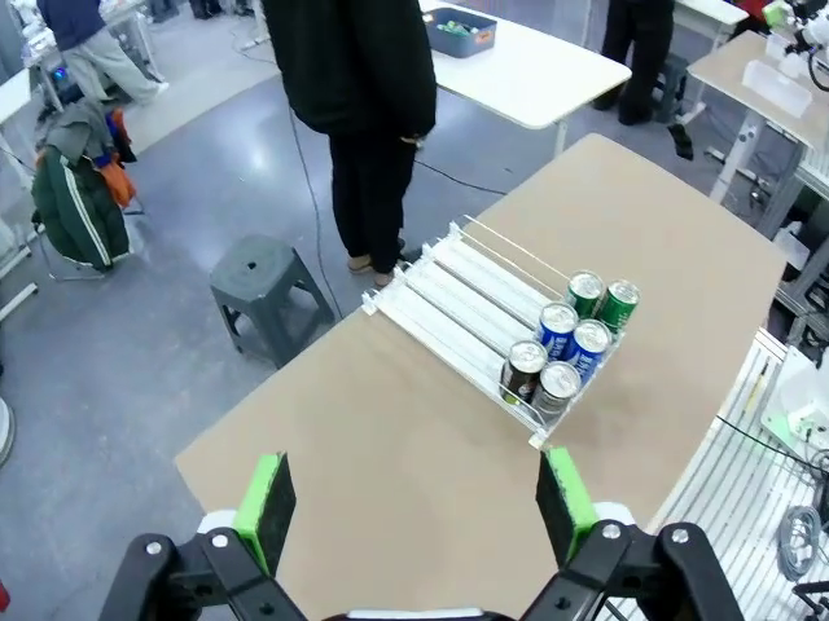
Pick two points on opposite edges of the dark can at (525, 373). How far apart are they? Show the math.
True size ≈ 5.1 cm
Edges: (503, 364), (538, 379)
Apparent size = sqrt((538 - 503)^2 + (379 - 364)^2) = 38 px
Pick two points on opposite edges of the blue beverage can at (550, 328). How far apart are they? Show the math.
True size ≈ 4.7 cm
Edges: (539, 323), (570, 337)
Apparent size = sqrt((570 - 539)^2 + (337 - 323)^2) = 34 px
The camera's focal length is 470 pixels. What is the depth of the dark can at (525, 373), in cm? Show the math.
Depth = focal length * true size / apparent size = 470 * 5.1 / 38 = 63.1 cm
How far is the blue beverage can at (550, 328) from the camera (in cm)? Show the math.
Depth = focal length * true size / apparent size = 470 * 4.7 / 34 = 65.0 cm
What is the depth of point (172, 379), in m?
1.738
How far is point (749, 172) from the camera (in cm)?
228.0
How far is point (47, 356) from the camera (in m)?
1.808
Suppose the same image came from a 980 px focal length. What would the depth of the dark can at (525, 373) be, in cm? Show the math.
Depth = focal length * true size / apparent size = 980 * 5.1 / 38 = 131.5 cm
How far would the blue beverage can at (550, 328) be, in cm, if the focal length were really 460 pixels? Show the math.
Depth = focal length * true size / apparent size = 460 * 4.7 / 34 = 63.6 cm
